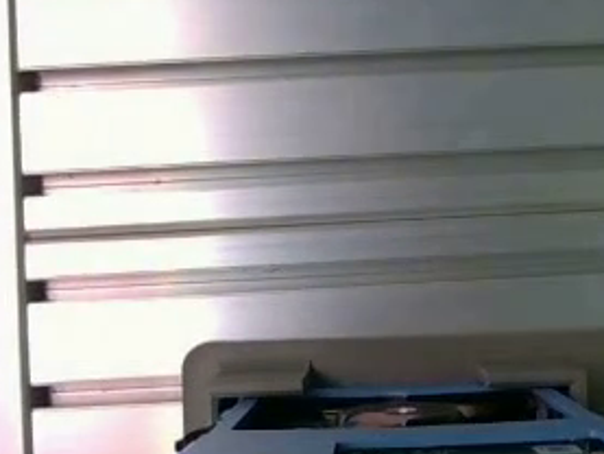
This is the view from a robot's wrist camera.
Input: The spot at x=3, y=97 — depth?
Output: In this image, the depth of the spot at x=3, y=97 is roughly 13.4 inches.
Input: The spot at x=312, y=53 — depth?
Output: In this image, the depth of the spot at x=312, y=53 is roughly 13.0 inches.
Input: The spot at x=131, y=219 — depth?
Output: In this image, the depth of the spot at x=131, y=219 is roughly 13.2 inches.
Input: The spot at x=190, y=112 — depth?
Output: In this image, the depth of the spot at x=190, y=112 is roughly 13.2 inches.
Input: The spot at x=44, y=46 — depth?
Output: In this image, the depth of the spot at x=44, y=46 is roughly 13.4 inches.
Input: The spot at x=563, y=239 — depth?
Output: In this image, the depth of the spot at x=563, y=239 is roughly 12.6 inches.
Input: Please compute the straight-line distance between the spot at x=563, y=239 and the spot at x=587, y=156.
Output: The Euclidean distance from the spot at x=563, y=239 to the spot at x=587, y=156 measures 1.3 inches.
Input: Give me the depth of the spot at x=587, y=156.
Output: The spot at x=587, y=156 has a depth from the camera of 12.7 inches.
